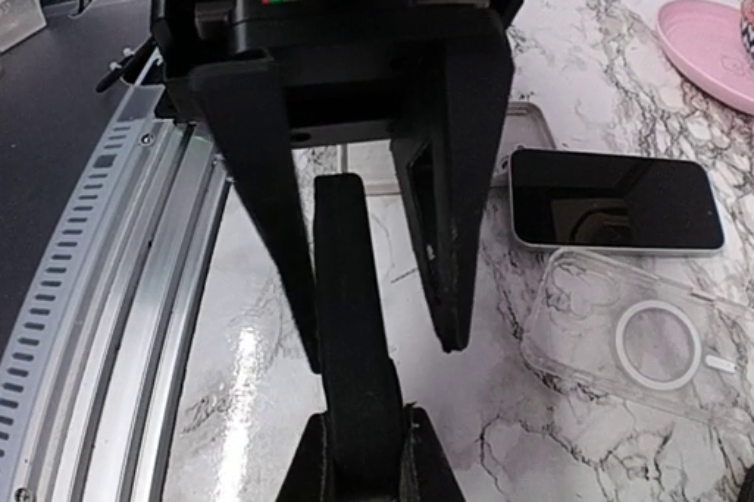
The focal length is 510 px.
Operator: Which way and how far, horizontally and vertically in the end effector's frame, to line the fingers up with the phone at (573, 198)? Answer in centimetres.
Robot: 12.9 to the right, 5.0 down
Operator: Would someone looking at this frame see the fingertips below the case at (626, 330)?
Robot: yes
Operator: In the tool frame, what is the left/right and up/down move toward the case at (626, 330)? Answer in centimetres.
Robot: 14.4 to the right, 9.3 down
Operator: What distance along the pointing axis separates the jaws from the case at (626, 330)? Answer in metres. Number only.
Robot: 0.120
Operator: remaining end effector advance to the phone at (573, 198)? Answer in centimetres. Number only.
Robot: 19.4
